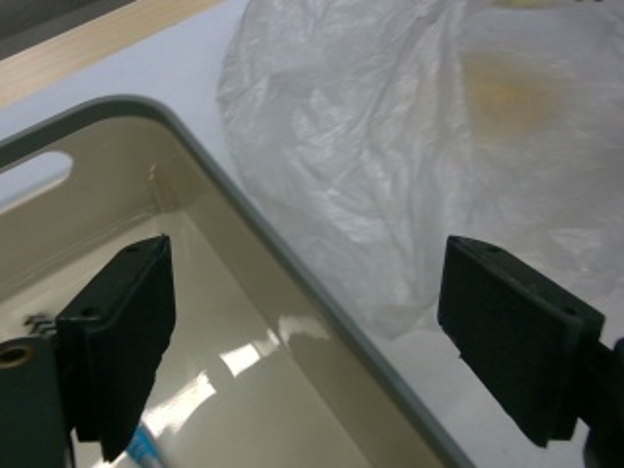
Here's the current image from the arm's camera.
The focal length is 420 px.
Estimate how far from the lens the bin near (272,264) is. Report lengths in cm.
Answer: 17.9 cm, roughly.
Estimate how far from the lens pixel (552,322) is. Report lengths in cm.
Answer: 7.3 cm, roughly.
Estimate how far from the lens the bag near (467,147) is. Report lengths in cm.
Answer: 31.6 cm, roughly.
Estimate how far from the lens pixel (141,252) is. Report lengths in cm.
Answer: 8.9 cm, roughly.
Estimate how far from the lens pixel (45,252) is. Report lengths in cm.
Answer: 24.5 cm, roughly.
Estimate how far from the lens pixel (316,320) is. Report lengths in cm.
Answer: 16.8 cm, roughly.
